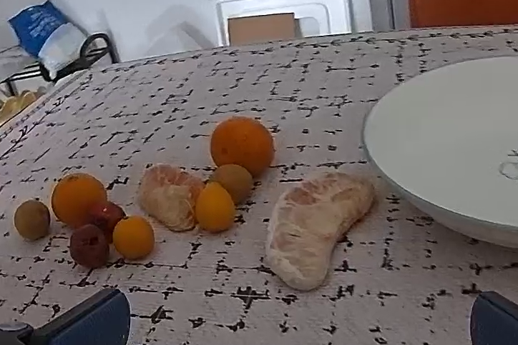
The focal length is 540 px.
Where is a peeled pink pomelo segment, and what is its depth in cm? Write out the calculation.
Location: (315, 212)
Edges: (277, 200), (339, 239)
Apparent size = sqrt((339 - 277)^2 + (239 - 200)^2) = 73 px
Real size ≈ 4.0 cm
Depth = focal length * real size / apparent size = 540 * 4.0 / 73 = 29.6 cm
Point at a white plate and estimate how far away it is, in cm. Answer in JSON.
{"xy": [514, 151], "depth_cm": 32.5}
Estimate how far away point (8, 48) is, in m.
2.036
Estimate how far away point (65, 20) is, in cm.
197.2
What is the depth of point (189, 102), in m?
0.497
